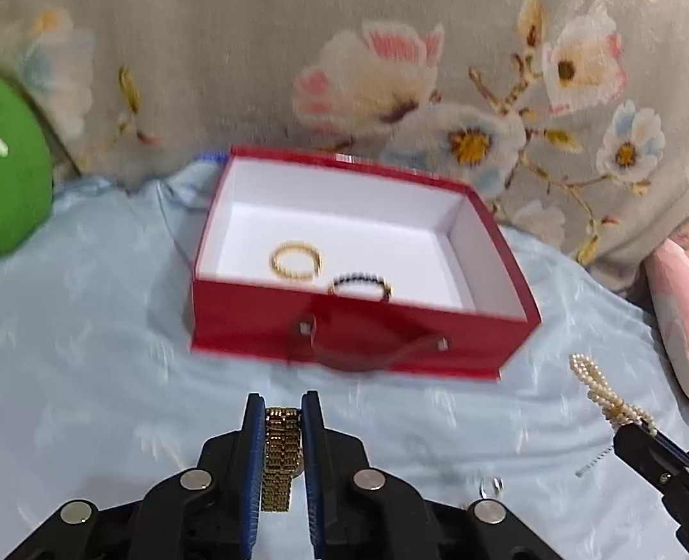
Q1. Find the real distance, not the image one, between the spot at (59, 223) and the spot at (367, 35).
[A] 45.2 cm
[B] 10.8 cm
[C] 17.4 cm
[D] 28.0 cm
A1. A

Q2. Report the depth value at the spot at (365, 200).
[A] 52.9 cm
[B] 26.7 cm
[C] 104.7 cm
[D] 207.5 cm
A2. A

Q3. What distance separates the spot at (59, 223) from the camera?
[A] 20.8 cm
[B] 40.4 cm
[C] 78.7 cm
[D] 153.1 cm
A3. B

